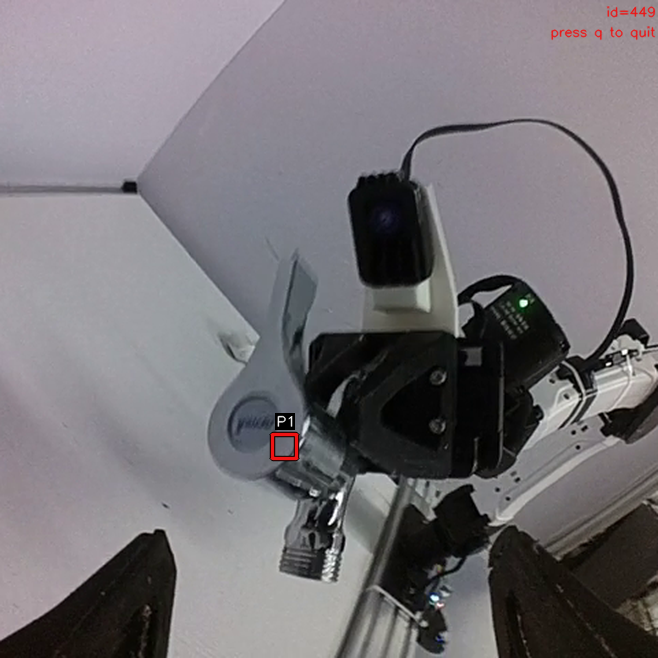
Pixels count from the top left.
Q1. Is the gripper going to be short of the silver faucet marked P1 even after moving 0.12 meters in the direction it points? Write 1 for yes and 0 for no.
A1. 0

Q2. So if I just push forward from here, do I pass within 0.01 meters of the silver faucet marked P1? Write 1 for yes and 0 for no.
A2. 0

